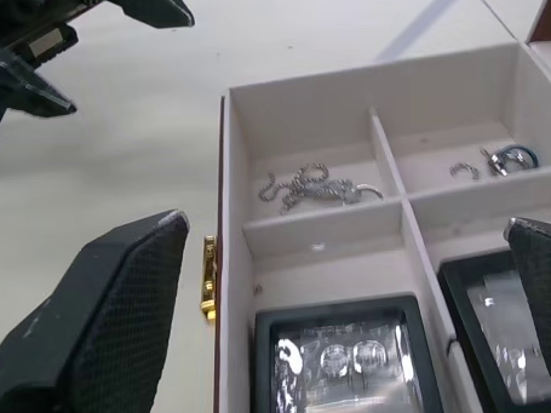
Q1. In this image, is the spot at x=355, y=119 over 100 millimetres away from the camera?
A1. Yes

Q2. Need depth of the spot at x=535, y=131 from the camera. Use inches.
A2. Maybe 9.1 inches.

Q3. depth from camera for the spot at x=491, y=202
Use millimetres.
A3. Around 222 millimetres.

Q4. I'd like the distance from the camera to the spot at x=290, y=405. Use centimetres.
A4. Maybe 18.0 centimetres.

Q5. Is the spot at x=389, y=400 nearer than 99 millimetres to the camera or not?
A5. No

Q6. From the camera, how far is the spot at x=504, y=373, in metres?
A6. It's about 0.174 metres away.

